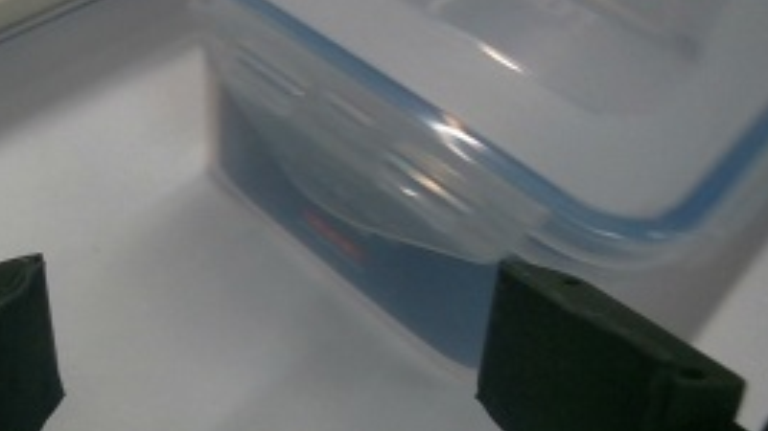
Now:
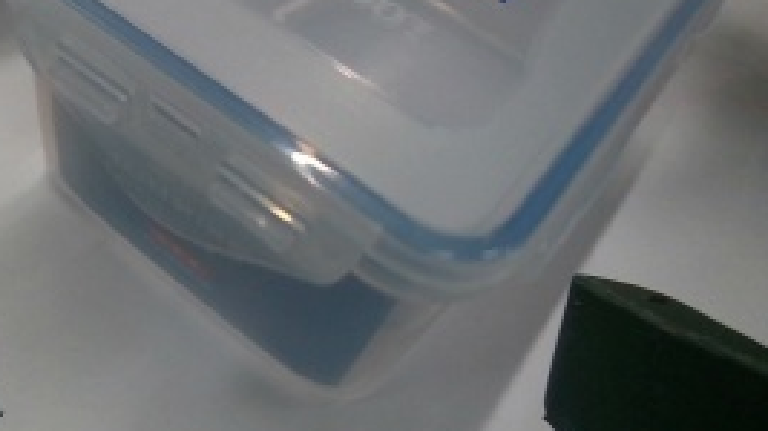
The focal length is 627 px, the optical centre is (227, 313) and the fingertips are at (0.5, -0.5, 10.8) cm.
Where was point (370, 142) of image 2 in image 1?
[536, 129]
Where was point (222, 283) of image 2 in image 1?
[375, 266]
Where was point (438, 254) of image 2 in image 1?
[604, 234]
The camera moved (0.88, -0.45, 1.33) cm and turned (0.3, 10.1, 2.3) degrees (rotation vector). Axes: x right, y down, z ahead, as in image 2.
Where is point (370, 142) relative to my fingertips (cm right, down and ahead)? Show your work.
In image 1: (536, 129)
Lens distortion: small, but there's too little parallax to triangulate reliably
Depth ≈ 11.6 cm
Right of the camera = (x - centre x) * depth / focal length = (370 - 227) * 11.6 / 627 = 2.6 cm
Down from the camera = (y - centre y) * depth / focal length = (142 - 313) * 11.6 / 627 = -3.2 cm
Offset = (right, down, depth) - fingertips = (2.6, -3.2, 11.6) - (0.5, -0.5, 10.8) = (2.1, -2.7, 0.8) cm
Between the fingers? no
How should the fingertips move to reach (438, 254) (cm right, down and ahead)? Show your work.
In image 1: (604, 234)
Lens distortion: small, but there's too little parallax to triangulate reliably
Depth ≈ 10.6 cm
Right of the camera = (x - centre x) * depth / focal length = (438 - 227) * 10.6 / 627 = 3.6 cm
Down from the camera = (y - centre y) * depth / focal length = (254 - 313) * 10.6 / 627 = -1.0 cm
Offset = (right, down, depth) - fingertips = (3.6, -1.0, 10.6) - (0.5, -0.5, 10.8) = (3.1, -0.5, -0.2) cm
Between the fingers? maybe
